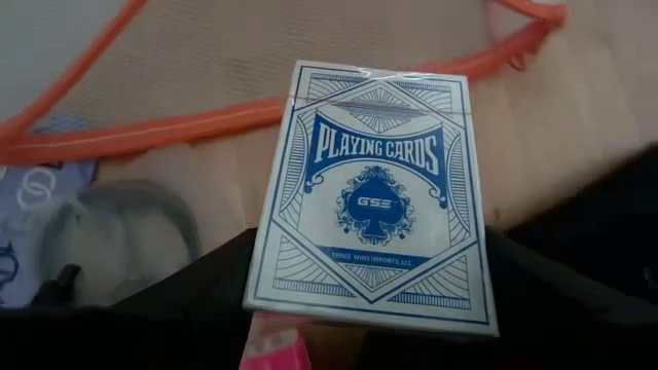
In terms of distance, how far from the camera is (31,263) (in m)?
0.165

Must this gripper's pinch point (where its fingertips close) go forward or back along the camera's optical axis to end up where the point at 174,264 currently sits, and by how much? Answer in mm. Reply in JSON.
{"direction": "forward", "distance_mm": 69}

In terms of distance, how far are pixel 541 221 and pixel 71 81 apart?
0.906 feet

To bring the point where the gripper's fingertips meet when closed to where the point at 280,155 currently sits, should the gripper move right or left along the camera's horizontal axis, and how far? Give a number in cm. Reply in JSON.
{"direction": "left", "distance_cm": 2.7}

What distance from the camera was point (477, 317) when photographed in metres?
0.085

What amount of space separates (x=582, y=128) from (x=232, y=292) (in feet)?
0.809

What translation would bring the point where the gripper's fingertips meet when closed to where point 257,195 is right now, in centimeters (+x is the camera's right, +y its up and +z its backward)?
(-5.3, 1.3, -8.2)

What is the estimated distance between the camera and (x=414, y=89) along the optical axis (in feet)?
0.403

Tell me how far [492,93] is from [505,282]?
0.564ft

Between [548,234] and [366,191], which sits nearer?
[366,191]

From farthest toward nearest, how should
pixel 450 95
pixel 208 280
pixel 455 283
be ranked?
pixel 450 95
pixel 455 283
pixel 208 280

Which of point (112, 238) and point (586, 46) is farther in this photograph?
point (586, 46)

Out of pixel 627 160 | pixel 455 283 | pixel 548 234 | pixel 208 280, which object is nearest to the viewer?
pixel 208 280

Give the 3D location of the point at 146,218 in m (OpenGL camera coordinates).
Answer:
(-0.100, -0.017, -0.180)

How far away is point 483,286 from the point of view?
8.9 cm

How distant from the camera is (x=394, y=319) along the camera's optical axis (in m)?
0.086

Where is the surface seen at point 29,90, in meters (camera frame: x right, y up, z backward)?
(-0.171, 0.054, -0.187)

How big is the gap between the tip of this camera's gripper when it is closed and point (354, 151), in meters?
0.030

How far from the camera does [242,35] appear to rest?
8.12 inches

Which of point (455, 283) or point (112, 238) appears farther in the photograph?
point (112, 238)

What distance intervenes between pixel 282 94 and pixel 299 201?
0.120 metres

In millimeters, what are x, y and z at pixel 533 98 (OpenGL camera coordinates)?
(134, 59, -221)

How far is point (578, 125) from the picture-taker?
0.727 feet

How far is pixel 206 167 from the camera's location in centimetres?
19.1

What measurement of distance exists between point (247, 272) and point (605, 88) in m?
0.270

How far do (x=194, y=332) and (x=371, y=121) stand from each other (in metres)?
0.083

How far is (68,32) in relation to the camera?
0.642 feet
